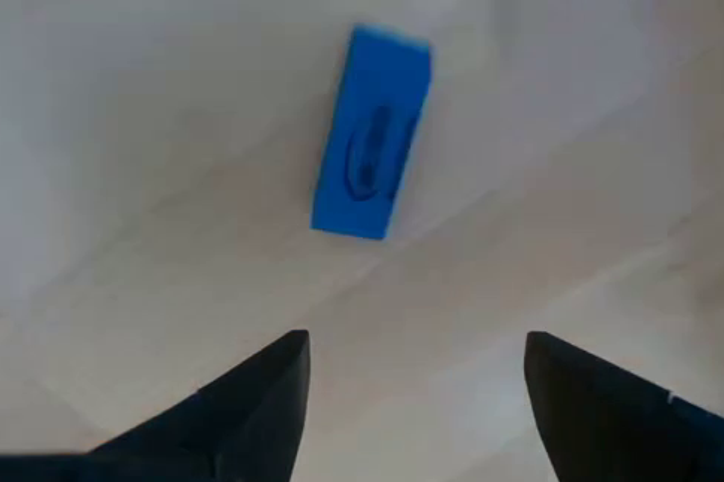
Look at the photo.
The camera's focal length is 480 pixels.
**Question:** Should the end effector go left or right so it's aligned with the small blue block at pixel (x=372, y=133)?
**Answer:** Left.

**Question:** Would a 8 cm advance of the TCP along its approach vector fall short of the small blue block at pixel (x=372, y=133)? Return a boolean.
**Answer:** False

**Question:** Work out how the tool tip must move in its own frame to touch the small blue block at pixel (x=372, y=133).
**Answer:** 1.2 cm left, then 4.4 cm up, then 3.1 cm forward.

